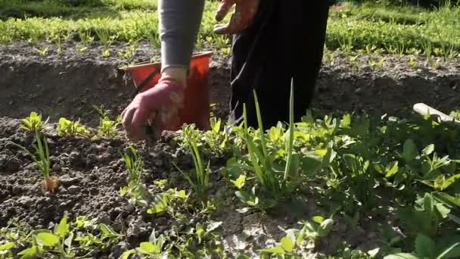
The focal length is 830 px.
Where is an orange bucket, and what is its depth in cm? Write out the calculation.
Pixel: (191, 92)
Edge pixels: (135, 63), (209, 105)
Apparent size = sqrt((209 - 135)^2 + (105 - 63)^2) = 85 px
Physical size ≈ 27.5 cm
Depth = focal length * physical size / apparent size = 830 * 27.5 / 85 = 268.5 cm
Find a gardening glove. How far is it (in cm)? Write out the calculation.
Pixel: (155, 106)
Edge pixels: (128, 137), (185, 70)
Apparent size = sqrt((185 - 128)^2 + (137 - 70)^2) = 88 px
Physical size ≈ 21.0 cm
Depth = focal length * physical size / apparent size = 830 * 21.0 / 88 = 198.1 cm
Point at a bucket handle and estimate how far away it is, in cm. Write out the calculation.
Pixel: (145, 81)
Edge pixels: (134, 95), (157, 70)
Apparent size = sqrt((157 - 134)^2 + (95 - 70)^2) = 34 px
Physical size ≈ 9.7 cm
Depth = focal length * physical size / apparent size = 830 * 9.7 / 34 = 236.8 cm
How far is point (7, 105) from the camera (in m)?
3.379
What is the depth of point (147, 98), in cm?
194.7
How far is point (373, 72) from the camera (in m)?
3.173
